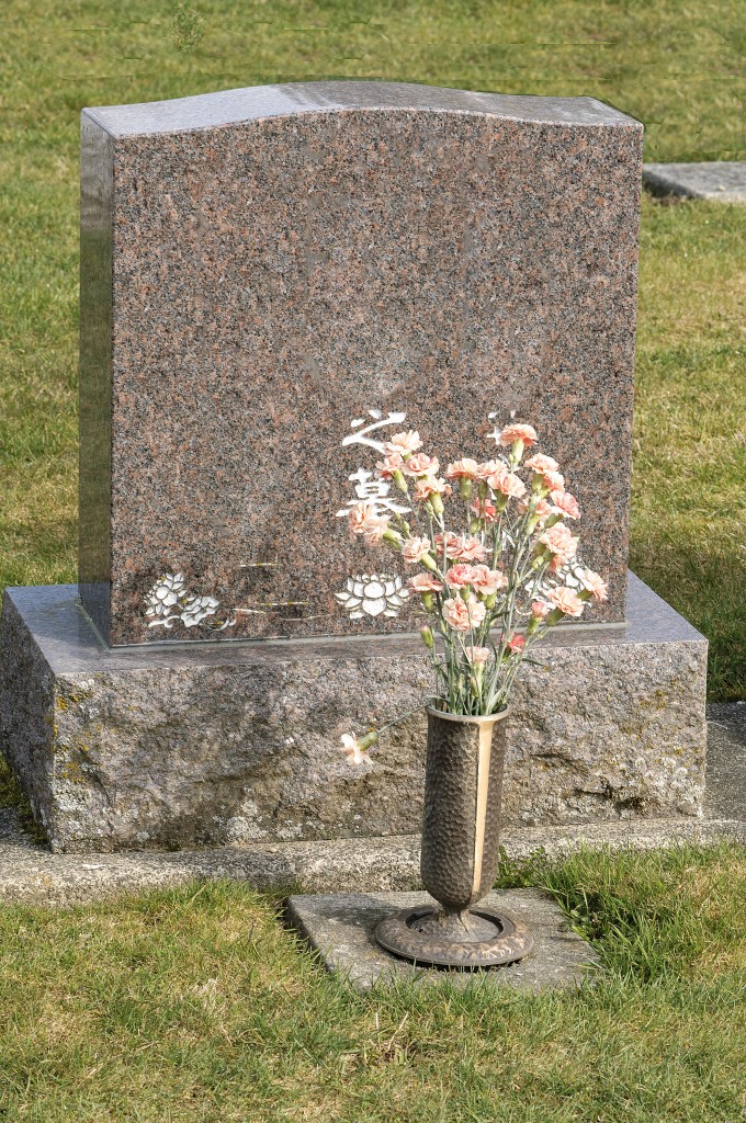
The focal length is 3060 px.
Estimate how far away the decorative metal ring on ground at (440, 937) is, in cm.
613.9
